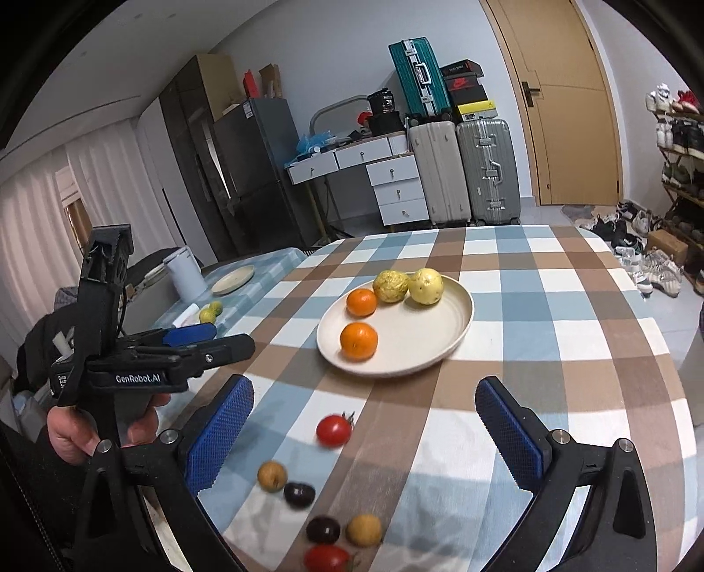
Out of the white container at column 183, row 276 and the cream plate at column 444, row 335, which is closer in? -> The cream plate sits closer.
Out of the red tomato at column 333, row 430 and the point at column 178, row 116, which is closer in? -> The red tomato at column 333, row 430 sits closer.
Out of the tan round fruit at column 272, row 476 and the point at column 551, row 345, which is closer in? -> The tan round fruit at column 272, row 476 sits closer.
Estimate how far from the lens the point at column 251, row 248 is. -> 255.1 cm.
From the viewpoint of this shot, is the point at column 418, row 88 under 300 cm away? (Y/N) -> Y
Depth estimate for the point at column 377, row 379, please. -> Roughly 28.6 cm from the viewpoint.
